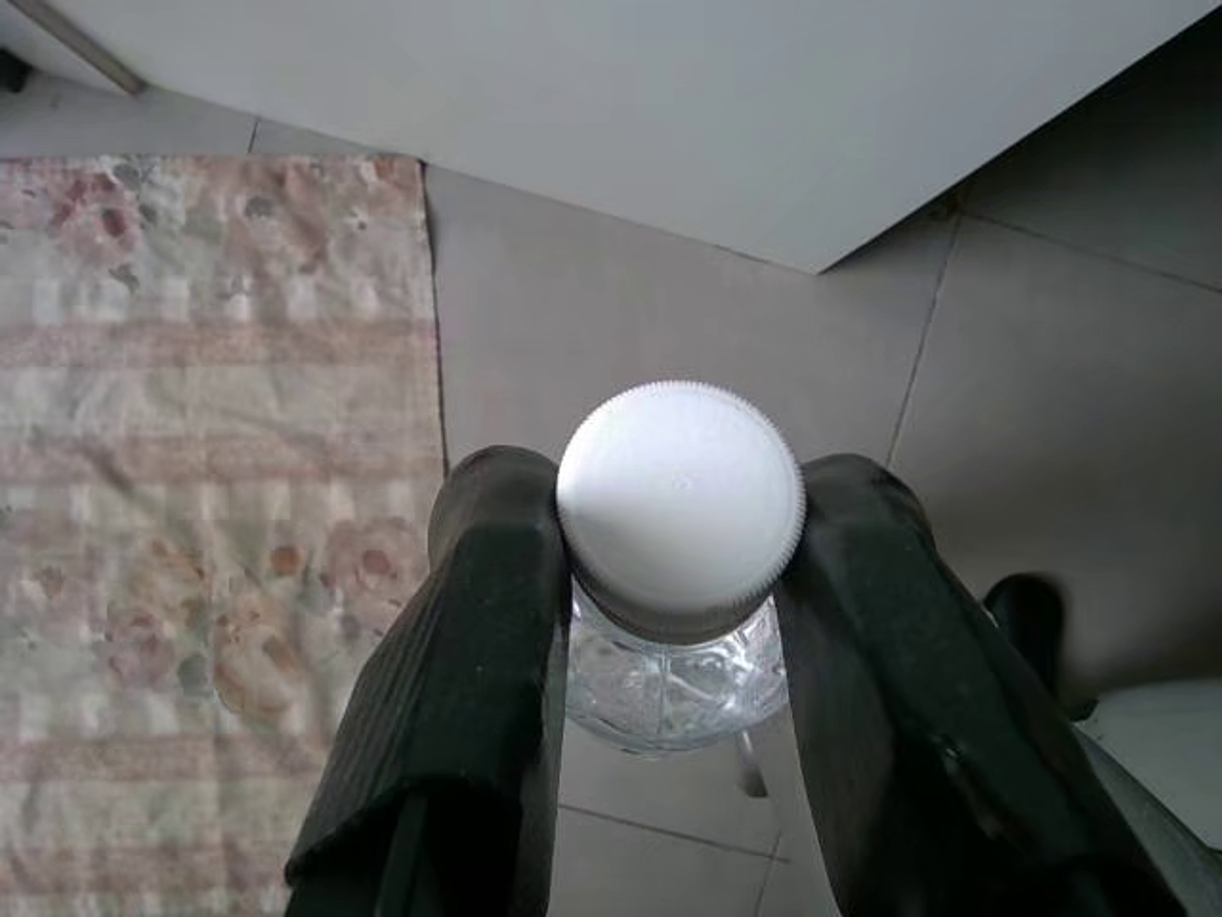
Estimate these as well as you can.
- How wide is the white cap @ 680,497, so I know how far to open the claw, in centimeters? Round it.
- Around 3 cm
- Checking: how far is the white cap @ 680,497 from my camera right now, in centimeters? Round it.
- Around 8 cm
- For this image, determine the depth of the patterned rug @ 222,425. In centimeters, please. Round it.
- Around 63 cm
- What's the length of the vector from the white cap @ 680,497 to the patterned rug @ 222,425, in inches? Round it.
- Around 25 in
